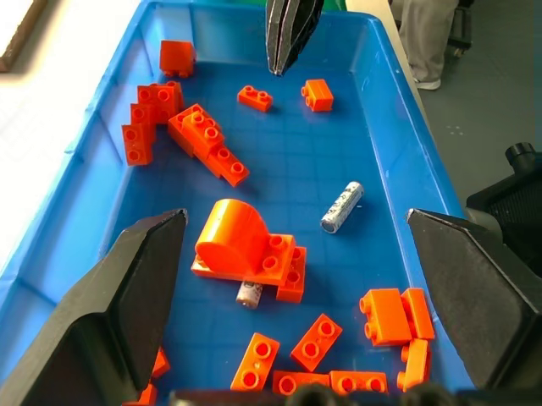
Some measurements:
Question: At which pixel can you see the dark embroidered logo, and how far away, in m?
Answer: not in view

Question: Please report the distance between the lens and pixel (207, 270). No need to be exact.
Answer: 0.20 m

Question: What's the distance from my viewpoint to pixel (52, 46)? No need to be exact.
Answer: 0.35 m

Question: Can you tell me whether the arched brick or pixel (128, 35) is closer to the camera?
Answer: the arched brick

